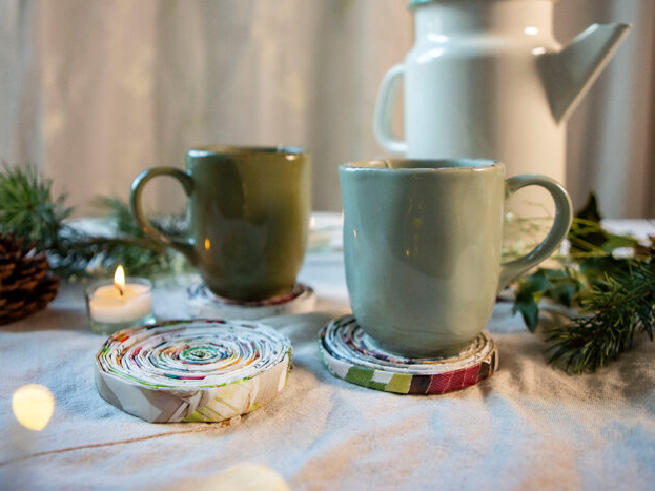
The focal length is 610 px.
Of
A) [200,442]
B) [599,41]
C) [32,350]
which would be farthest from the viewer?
[599,41]

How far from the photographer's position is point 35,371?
0.48 m

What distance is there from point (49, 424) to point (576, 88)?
58cm

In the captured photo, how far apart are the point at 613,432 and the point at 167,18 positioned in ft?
4.24

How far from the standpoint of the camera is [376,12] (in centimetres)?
126

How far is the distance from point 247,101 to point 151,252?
2.41ft

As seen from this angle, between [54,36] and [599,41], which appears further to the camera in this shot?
[54,36]

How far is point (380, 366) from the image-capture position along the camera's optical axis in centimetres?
45

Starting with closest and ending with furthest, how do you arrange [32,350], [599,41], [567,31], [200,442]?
[200,442] < [32,350] < [599,41] < [567,31]

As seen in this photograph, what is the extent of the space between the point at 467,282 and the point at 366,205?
9 centimetres

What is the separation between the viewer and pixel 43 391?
45 cm

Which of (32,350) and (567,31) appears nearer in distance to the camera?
(32,350)

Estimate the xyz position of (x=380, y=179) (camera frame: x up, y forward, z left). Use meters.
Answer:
(0.05, 0.43, -0.04)

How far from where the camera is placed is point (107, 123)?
1388 millimetres

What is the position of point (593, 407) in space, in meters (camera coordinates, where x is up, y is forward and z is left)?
(-0.11, 0.41, -0.18)

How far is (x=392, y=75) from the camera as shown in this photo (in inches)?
30.5

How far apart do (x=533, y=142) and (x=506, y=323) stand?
20 cm

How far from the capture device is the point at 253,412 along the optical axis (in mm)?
418

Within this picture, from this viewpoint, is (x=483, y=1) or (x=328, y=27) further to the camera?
(x=328, y=27)

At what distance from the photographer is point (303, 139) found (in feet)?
4.66

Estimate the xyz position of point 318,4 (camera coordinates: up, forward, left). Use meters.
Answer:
(0.54, 1.35, 0.02)

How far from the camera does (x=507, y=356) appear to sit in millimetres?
505

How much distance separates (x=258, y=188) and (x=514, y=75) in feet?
0.97
